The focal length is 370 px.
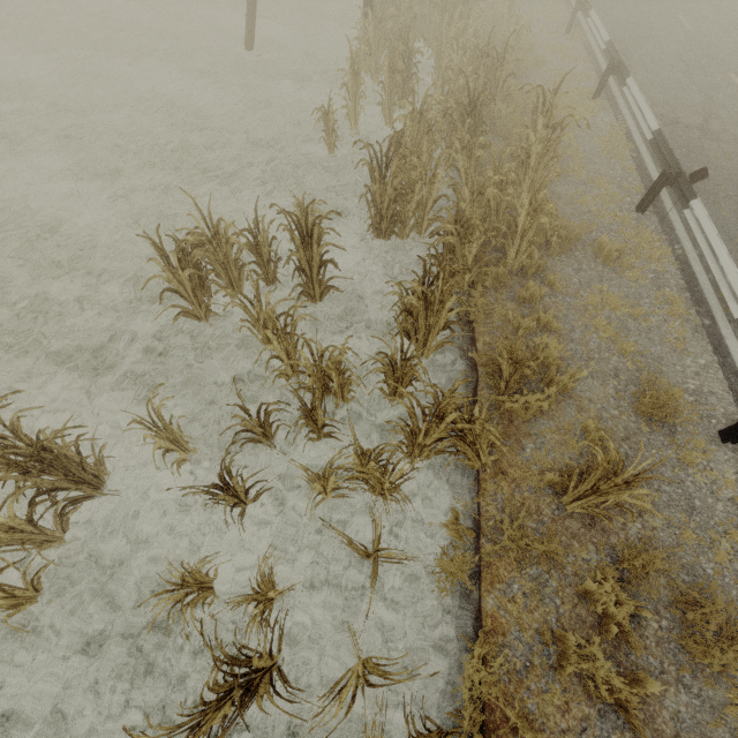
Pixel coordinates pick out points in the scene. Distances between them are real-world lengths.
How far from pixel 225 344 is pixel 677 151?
10.9m

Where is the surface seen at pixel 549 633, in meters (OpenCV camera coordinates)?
(1.75, 2.57, 3.58)

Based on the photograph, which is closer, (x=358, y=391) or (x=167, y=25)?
(x=358, y=391)

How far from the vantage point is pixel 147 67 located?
1102cm

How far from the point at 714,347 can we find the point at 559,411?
2.95 meters

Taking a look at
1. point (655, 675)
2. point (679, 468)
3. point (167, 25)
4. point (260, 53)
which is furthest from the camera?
point (167, 25)

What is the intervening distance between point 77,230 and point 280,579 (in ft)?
25.1

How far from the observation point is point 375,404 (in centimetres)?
552

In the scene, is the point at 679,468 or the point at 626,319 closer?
the point at 679,468

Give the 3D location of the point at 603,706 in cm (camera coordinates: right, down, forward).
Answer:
(224, 322, 352)

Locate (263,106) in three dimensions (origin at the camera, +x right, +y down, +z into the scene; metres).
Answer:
(-2.87, -7.13, 10.03)

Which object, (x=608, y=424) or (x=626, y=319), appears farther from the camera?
(x=626, y=319)

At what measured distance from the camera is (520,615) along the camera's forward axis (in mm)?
3936

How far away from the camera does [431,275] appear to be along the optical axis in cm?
490

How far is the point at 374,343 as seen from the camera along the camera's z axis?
240 inches

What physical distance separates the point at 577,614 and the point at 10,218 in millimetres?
11476

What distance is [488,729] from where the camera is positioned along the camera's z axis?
3.54 metres

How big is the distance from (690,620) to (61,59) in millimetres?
18646

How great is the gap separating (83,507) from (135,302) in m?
3.41

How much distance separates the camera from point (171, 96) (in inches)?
400

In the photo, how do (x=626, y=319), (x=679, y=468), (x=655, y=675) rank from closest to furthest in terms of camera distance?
1. (x=655, y=675)
2. (x=679, y=468)
3. (x=626, y=319)

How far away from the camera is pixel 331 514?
4.72 m

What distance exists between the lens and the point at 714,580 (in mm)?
3730
